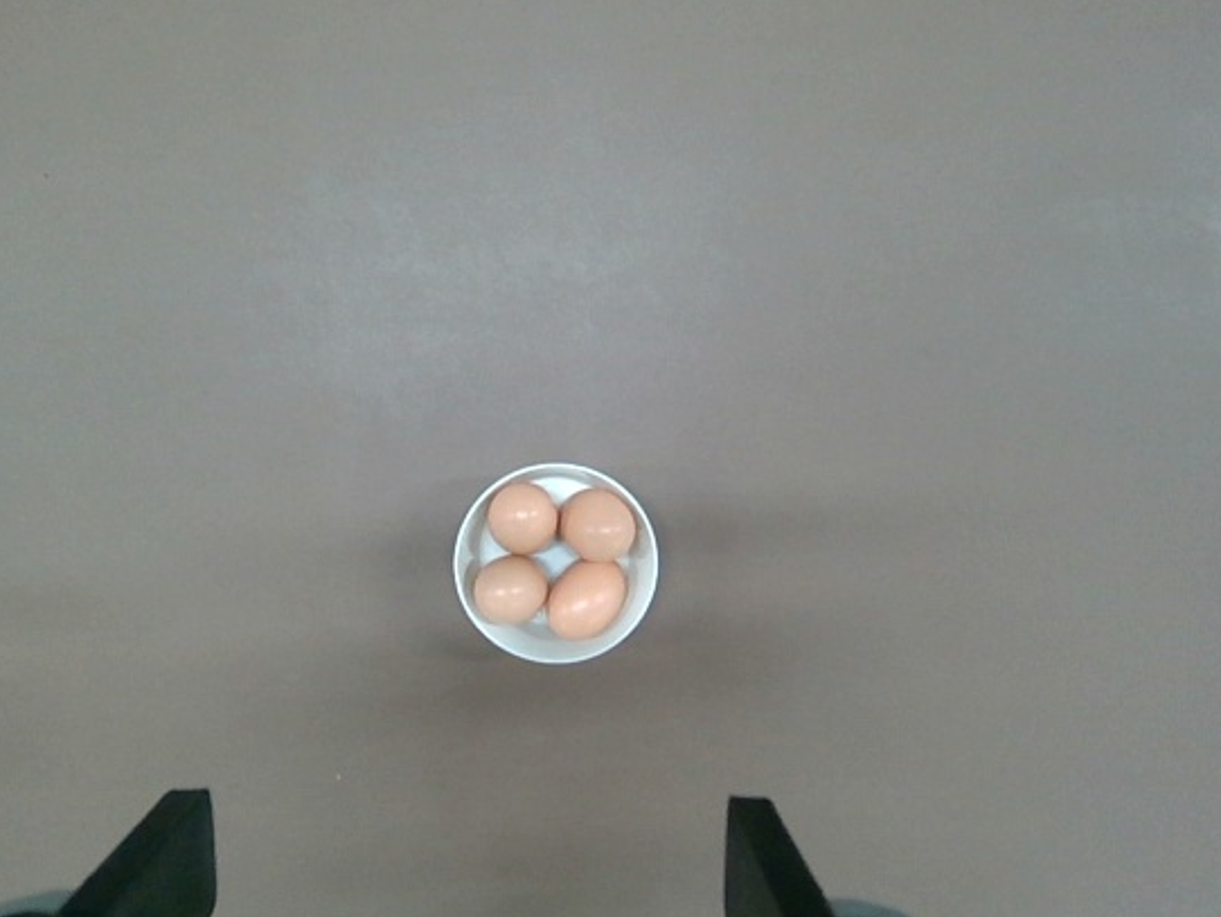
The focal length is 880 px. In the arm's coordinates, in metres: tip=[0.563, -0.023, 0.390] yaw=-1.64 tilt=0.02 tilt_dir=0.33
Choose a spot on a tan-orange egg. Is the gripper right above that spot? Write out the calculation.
Tan-orange egg: pixel (512, 584)
Spot straight below the gripper: (514, 540)
Offset right in the image ≈ -0.001 m
Offset up in the image ≈ -0.026 m
Image right, in the arm's axes = (cos(yaw), sin(yaw)) = (cos(-1.64), sin(-1.64)) = (-0.069, -0.998)
Image up, in the arm's axes = (-sin(yaw), cos(yaw)) = (0.998, -0.069)
Move = offset right × image right + offset up × image up = -0.001 × (-0.069, -0.998) + (-0.026) × (0.998, -0.069) = (-0.026, 0.003) m
New position = tip + move = (0.563, -0.023) + (-0.026, 0.003) = (0.537, -0.020) m
Length of the move = √((-0.026)² + 0.003²) = 0.026 m
Lined up (within 0.02 m)? 0.026 ≥ 0.02, so no
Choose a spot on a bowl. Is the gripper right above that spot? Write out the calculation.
Bowl: pixel (532, 640)
Spot straight below the gripper: (514, 540)
Offset right in the image ≈ 0.009 m
Offset up in the image ≈ -0.064 m
Image right, in the arm's axes = (cos(yaw), sin(yaw)) = (cos(-1.64), sin(-1.64)) = (-0.069, -0.998)
Image up, in the arm's axes = (-sin(yaw), cos(yaw)) = (0.998, -0.069)
Move = offset right × image right + offset up × image up = 0.009 × (-0.069, -0.998) + (-0.064) × (0.998, -0.069) = (-0.064, -0.005) m
New position = tip + move = (0.563, -0.023) + (-0.064, -0.005) = (0.499, -0.028) m
Length of the move = √((-0.064)² + (-0.005)²) = 0.064 m
Lined up (within 0.02 m)? 0.064 ≥ 0.02, so no
